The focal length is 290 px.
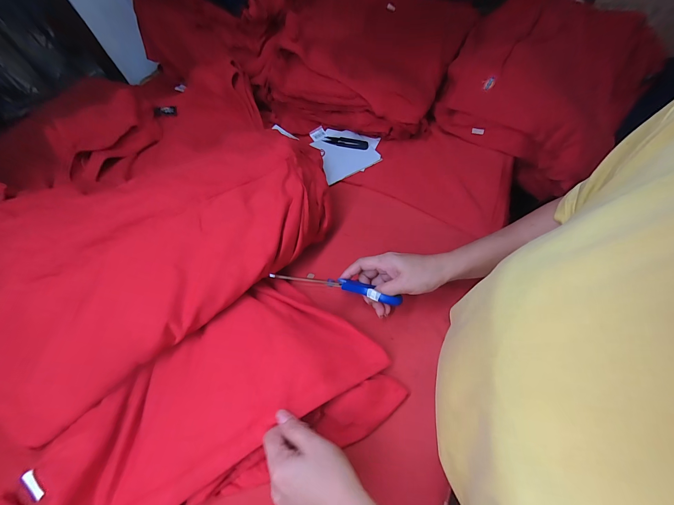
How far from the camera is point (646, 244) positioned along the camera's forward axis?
0.168 meters

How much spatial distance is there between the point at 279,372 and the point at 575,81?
2.755 feet

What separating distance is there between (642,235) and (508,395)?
0.133 meters

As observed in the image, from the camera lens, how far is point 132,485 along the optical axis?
31.2 centimetres

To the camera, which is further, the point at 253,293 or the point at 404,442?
the point at 253,293

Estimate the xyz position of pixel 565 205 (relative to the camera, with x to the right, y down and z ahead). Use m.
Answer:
(0.274, -0.056, 0.344)

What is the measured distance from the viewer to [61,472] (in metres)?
0.304

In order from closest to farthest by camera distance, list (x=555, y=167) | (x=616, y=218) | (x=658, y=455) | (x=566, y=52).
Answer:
(x=658, y=455)
(x=616, y=218)
(x=555, y=167)
(x=566, y=52)

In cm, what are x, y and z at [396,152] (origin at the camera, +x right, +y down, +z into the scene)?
(12.0, -20.1, 57.7)

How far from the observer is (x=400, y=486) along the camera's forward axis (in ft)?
1.075

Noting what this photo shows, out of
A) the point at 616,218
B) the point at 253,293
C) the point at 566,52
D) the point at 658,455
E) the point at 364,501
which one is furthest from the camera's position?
the point at 566,52

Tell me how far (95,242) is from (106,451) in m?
0.240

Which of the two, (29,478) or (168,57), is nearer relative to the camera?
(29,478)

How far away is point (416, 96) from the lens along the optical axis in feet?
1.862

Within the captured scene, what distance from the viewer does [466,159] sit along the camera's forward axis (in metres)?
0.561

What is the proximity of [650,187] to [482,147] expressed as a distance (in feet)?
1.402

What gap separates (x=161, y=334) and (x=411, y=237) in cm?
39.3

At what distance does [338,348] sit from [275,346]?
0.081 m

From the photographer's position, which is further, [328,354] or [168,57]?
[168,57]

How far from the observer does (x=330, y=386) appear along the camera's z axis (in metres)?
0.349

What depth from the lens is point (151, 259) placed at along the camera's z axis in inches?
13.79

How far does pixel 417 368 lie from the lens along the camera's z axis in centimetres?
38.1

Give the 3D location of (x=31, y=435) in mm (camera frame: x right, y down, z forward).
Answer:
(-359, 214, 336)
